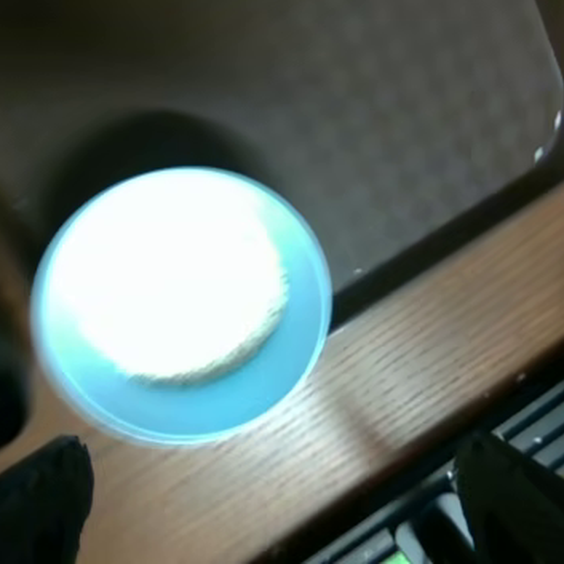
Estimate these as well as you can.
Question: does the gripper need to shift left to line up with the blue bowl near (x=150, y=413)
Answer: yep

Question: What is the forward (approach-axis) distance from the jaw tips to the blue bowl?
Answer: 117 mm

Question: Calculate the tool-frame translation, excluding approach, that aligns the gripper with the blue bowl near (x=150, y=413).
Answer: 55 mm to the left, then 90 mm down

